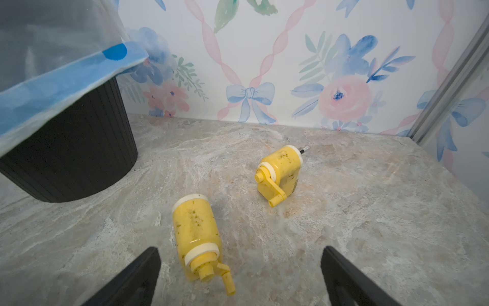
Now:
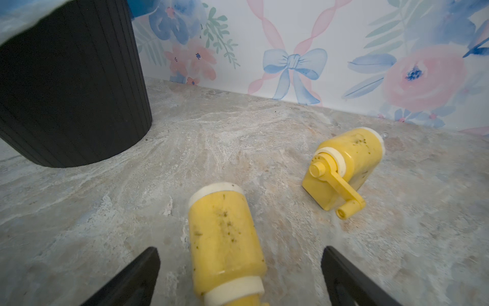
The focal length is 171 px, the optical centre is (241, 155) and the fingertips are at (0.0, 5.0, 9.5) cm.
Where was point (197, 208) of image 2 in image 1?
[177, 212]
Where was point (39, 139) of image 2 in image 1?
[52, 182]
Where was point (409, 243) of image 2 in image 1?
[328, 219]
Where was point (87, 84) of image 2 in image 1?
[90, 137]
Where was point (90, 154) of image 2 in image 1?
[91, 187]
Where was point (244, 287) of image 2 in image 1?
[205, 247]
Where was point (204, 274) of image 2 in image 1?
[183, 245]
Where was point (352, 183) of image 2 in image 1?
[283, 184]
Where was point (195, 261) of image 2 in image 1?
[178, 240]
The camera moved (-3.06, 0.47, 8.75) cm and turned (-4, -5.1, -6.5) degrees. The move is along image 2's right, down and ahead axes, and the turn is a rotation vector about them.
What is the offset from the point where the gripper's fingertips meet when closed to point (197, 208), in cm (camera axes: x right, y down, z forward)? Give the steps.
In image 1: (177, 212)
Lens distortion: small, but non-square pixels can throw off triangulation
Depth by eye ≈ 11.7 cm
Right of the camera ≈ -3.0 cm
Down from the camera ≈ 3.4 cm
From the fingertips = (right, down, depth) − fingertips = (-3.0, 3.4, 11.7) − (0.0, 5.0, 9.5) = (-3.0, -1.6, 2.2) cm
Would the fingertips close on that exact spot? no
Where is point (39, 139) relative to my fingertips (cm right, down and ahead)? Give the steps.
In image 1: (52, 182)
Lens distortion: small
With the camera's turn undone = (52, 182) rotated by (4, 5.1, 6.5) degrees = (83, 149)
Shift in x = 83 − 39 = 44 px
Pixels from centre = 83 − 241 = -158 px
Depth = (focal length × move right − pixels from centre × move ahead) / shift = (171 × (-3.06) − (-158) × 8.75) / 44 = (-523.26 − (-1382.5)) / 44 = 859.24 / 44 = 19.5 cm
Right of the camera = (x − centre x) × depth / focal length = (39 − 241) × 19.5 / 171 = -23.0 cm
Down from the camera = (y − centre y) × depth / focal length = (139 − 155) × 19.5 / 171 = -1.8 cm
From the fingertips = (right, down, depth) − fingertips = (-23.0, -1.8, 19.5) − (0.0, 5.0, 9.5) = (-23.0, -6.8, 10.0) cm
Would the fingertips close on that exact spot? no
